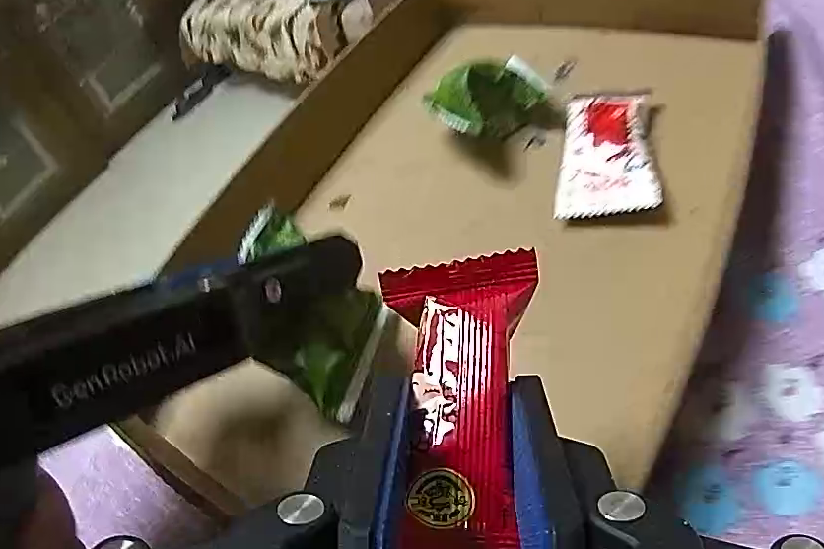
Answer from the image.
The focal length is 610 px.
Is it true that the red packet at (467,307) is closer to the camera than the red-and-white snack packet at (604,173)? yes
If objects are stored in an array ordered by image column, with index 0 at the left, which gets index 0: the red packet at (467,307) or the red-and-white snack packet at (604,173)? the red packet
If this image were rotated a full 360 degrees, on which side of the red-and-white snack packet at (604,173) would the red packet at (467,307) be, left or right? left
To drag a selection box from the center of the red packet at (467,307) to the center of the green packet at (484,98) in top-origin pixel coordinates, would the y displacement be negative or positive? negative
